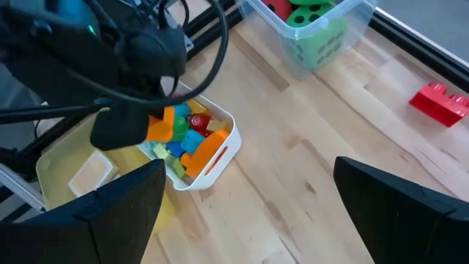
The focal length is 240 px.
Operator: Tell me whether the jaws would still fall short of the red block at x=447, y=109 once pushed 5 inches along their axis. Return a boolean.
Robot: True
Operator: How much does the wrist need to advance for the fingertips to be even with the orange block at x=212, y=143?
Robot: Still 23.7 centimeters.
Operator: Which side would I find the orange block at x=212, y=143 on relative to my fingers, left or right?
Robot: Left, as far as I can tell.
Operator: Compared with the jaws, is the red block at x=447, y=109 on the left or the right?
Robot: Going by the photo, right.
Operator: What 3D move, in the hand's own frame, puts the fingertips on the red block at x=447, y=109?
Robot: The fingertips will meet the red block at x=447, y=109 after a gripper-frame move of 29.0 centimeters right, 3.4 centimeters down and 22.6 centimeters forward.
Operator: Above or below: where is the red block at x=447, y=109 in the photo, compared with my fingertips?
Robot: The red block at x=447, y=109 appears above the fingertips in the photo.
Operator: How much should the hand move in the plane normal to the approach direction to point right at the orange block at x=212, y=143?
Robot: Move the gripper 4.2 centimeters left and 9.0 centimeters down.
